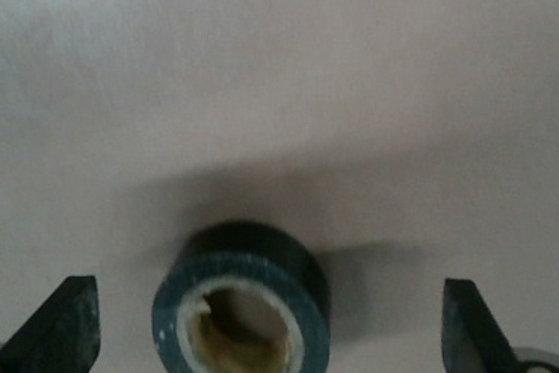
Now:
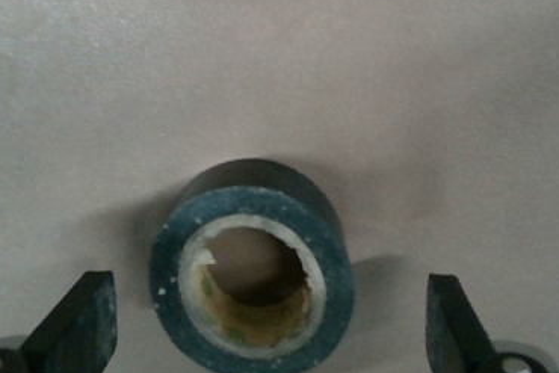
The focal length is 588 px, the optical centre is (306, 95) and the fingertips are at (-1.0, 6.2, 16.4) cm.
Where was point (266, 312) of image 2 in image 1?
[257, 352]
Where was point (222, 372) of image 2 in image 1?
out of view
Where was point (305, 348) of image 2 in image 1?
out of view
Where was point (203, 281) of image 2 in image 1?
[199, 326]
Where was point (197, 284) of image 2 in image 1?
[193, 329]
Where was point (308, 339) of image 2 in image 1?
out of view
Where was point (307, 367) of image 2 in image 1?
out of view
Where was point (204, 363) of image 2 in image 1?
out of view
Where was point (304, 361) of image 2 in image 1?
out of view
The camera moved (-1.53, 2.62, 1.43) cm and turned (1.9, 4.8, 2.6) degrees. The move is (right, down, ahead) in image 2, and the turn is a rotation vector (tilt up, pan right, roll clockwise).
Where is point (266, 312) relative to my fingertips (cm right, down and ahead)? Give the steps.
Match in image 1: (257, 352)
Lens distortion: small
Corrected for the turn = (257, 352) rotated by (-1.9, -4.8, -2.6) degrees = (218, 381)
Shift in y = 381 - 312 = 69 px
Pixels from centre = 381 - 95 = 286 px
Depth = (focal length * move down - pixels from centre * move ahead) / shift = (588 * 2.62 - 286 * 1.43) / 69 = (1540.56 - 408.98) / 69 = 1131.58 / 69 = 16.4 cm
Right of the camera = (x - centre x) * depth / focal length = (266 - 306) * 16.4 / 588 = -1.1 cm
Down from the camera = (y - centre y) * depth / focal length = (312 - 95) * 16.4 / 588 = 6.1 cm
From the fingertips = (right, down, depth) - fingertips = (-1.1, 6.1, 16.4) - (-1.0, 6.2, 16.4) = (-0.1, -0.1, 0.0) cm
Would the fingertips close on that exact spot? yes
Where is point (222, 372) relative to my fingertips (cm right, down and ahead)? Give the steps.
Match in image 1: out of view, so can't triangulate
Estimated depth ≈ 14.6 cm
Right of the camera = (x - centre x) * depth / focal length = (222 - 306) * 14.6 / 588 = -2.1 cm
Down from the camera = (y - centre y) * depth / focal length = (372 - 95) * 14.6 / 588 = 6.9 cm
From the fingertips = (right, down, depth) - fingertips = (-2.1, 6.9, 14.6) - (-1.0, 6.2, 16.4) = (-1.1, 0.7, -1.8) cm
Would the fingertips close on that exact spot? yes
